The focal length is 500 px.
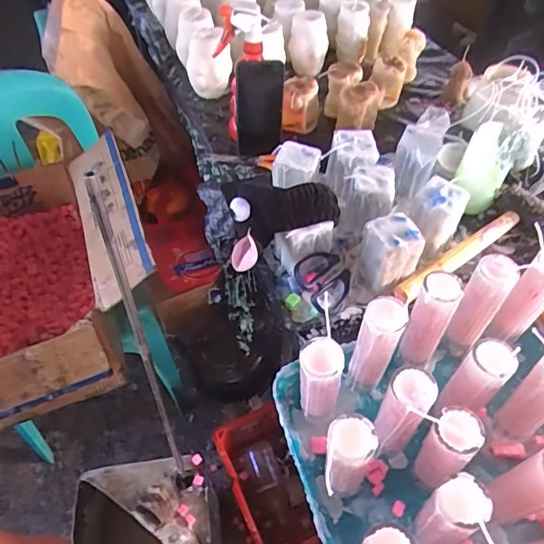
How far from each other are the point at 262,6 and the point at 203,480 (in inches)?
39.50

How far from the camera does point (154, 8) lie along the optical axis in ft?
3.532

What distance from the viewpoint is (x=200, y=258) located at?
4.304 feet

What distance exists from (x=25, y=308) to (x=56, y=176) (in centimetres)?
28.9

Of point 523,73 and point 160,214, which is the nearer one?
point 523,73

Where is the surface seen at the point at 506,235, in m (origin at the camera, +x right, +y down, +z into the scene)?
(0.344, -0.053, 0.731)

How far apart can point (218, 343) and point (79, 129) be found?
2.064ft

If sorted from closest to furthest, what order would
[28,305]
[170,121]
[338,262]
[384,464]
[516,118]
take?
[384,464]
[338,262]
[516,118]
[28,305]
[170,121]

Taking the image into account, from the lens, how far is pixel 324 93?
92.2 cm

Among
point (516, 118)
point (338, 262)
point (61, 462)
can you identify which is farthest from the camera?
point (61, 462)

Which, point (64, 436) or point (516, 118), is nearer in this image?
point (516, 118)

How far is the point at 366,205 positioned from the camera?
699 mm

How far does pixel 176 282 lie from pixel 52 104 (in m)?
0.557

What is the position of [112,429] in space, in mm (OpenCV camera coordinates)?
(-440, 433, 1372)

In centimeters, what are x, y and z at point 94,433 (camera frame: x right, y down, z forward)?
(-48.7, 44.3, 136.5)

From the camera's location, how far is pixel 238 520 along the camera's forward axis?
119.9 centimetres

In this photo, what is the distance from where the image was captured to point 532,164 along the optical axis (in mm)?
831

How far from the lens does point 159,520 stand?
86.5cm

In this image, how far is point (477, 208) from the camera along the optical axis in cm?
76.1

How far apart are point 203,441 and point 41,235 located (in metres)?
0.690

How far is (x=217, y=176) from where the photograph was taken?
887 millimetres

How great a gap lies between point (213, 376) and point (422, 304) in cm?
89.3
